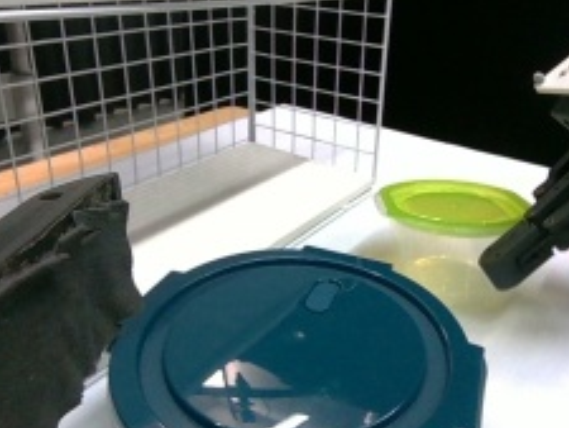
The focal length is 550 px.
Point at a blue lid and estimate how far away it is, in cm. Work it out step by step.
Pixel: (297, 368)
Edges: (109, 366), (481, 362)
Size in pixels = √((481 - 109)² + (366 - 362)²) = 372 px
Real size ≈ 14.7 cm
Distance from the camera = focal length · real size / size in pixels = 550 · 14.7 / 372 = 21.7 cm
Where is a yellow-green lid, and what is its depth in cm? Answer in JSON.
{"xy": [441, 206], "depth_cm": 38.4}
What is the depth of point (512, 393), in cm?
30.3
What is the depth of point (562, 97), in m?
0.33
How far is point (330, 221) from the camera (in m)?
0.47
